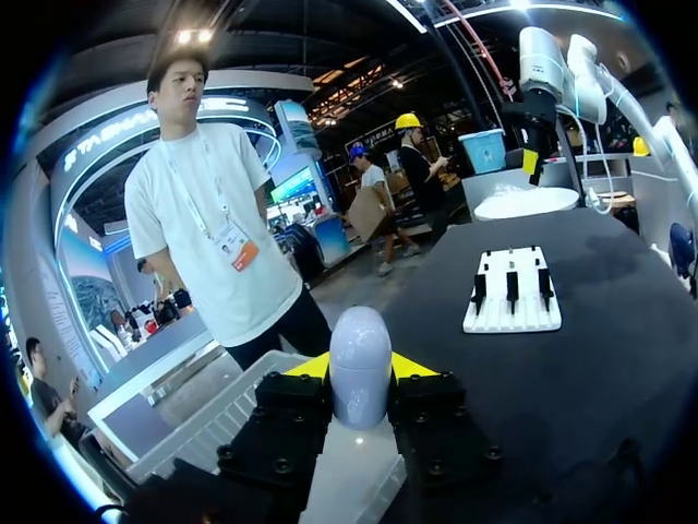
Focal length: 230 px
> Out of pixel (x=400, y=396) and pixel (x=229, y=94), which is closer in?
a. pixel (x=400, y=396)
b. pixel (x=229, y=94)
a.
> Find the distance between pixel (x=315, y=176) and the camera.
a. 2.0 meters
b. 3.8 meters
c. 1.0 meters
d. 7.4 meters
b.
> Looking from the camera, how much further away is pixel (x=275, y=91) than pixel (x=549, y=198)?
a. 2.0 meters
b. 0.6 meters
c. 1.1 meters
a.
